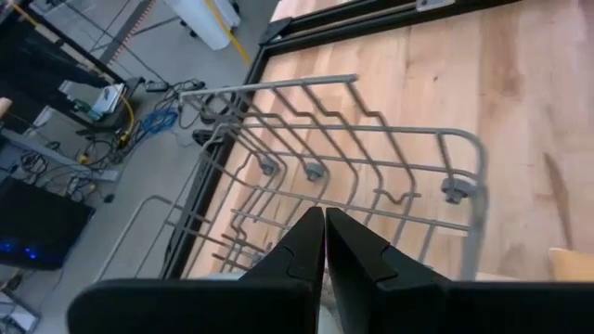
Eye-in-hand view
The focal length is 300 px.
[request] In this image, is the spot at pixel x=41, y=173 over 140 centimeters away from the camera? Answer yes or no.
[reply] yes
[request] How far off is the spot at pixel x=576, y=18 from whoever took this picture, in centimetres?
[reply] Close to 34.1 centimeters.
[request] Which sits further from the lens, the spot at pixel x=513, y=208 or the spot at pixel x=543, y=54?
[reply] The spot at pixel x=543, y=54, by depth.
